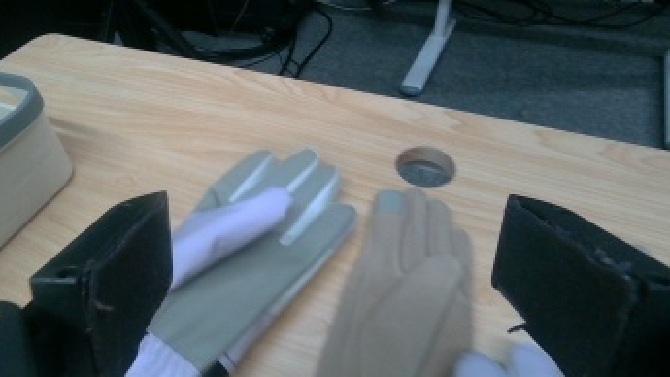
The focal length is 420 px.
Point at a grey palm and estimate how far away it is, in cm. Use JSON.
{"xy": [268, 247], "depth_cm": 29.2}
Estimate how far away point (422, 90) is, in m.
1.39
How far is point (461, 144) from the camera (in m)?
0.37
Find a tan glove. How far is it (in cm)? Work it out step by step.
Pixel: (408, 296)
Edges: (339, 303), (470, 348)
Apparent size = √((470 - 339)² + (348 - 303)²) = 139 px
True size ≈ 8.4 cm
Distance = focal length × true size / apparent size = 420 × 8.4 / 139 = 25.4 cm
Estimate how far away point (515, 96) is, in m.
1.33
